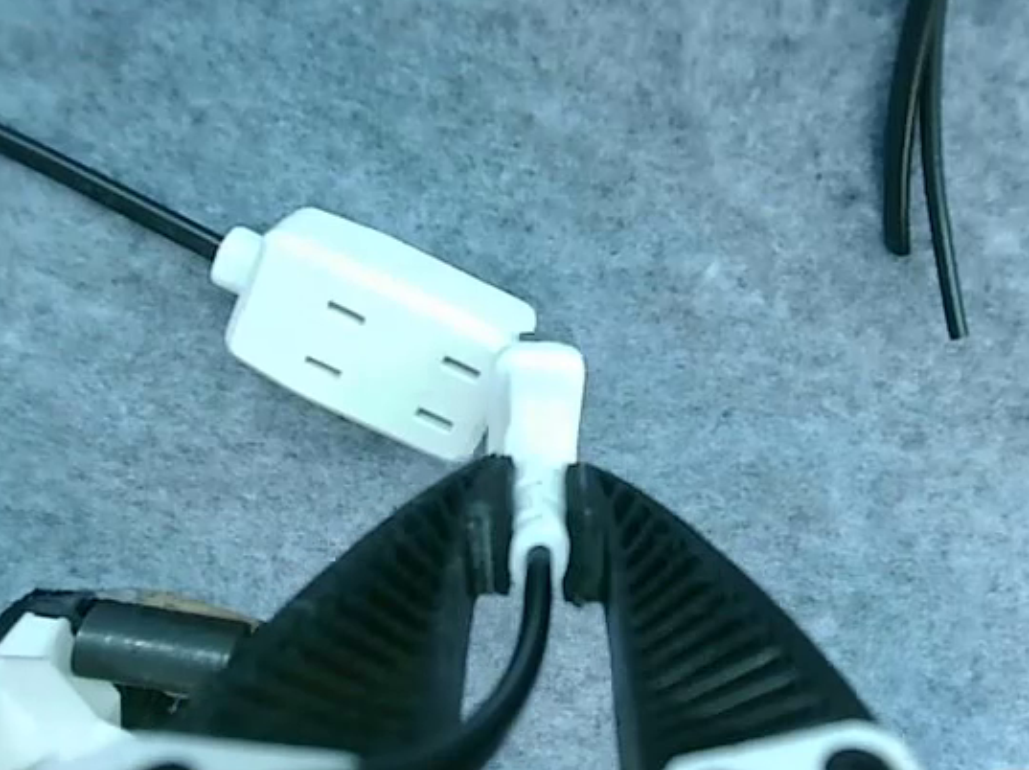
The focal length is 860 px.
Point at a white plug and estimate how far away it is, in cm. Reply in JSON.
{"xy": [539, 399], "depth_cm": 13.7}
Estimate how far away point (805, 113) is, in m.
0.15
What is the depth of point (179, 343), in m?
0.17
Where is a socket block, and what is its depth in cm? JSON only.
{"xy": [361, 349], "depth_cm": 15.2}
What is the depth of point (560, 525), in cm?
11.8
